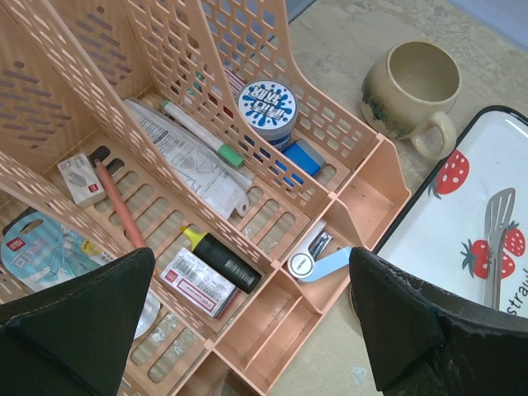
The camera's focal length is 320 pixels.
Q1. left or right: which way does the blue-and-white tin near (266,103) go to reach the desk organizer near (77,57)?
Options: right | left
A1. left

Q2. Using the desk organizer near (77,57) as the baseline, is the blue-and-white tin near (266,103) closer to the camera or farther from it?
Options: closer | farther
A2. farther

